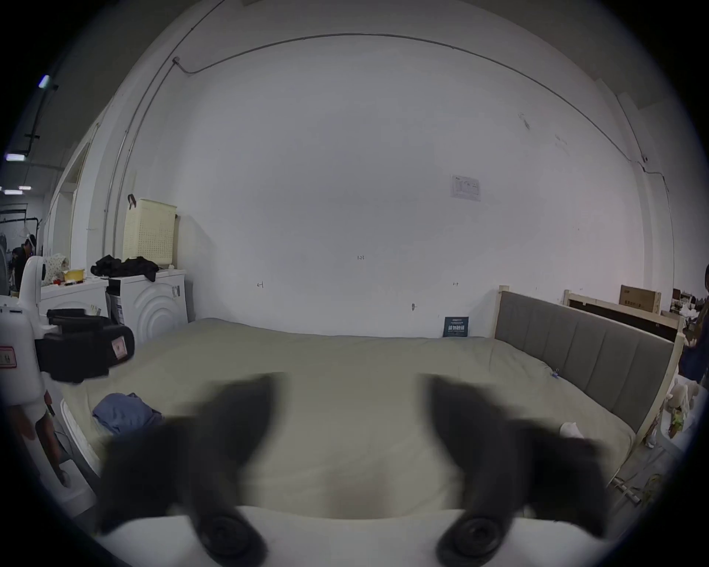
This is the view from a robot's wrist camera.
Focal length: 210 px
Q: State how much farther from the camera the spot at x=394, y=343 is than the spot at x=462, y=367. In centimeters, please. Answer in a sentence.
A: My estimate is 31.3 centimeters.
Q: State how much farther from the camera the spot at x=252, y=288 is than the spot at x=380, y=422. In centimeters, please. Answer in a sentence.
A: My estimate is 78.0 centimeters.
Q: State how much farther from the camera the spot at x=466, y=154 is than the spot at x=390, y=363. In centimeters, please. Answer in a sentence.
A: My estimate is 27.4 centimeters.
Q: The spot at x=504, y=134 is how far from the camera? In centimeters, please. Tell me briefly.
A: Roughly 109.2 centimeters from the viewpoint.
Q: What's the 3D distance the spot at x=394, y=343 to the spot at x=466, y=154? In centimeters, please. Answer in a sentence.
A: That's roughly 134.3 centimeters.
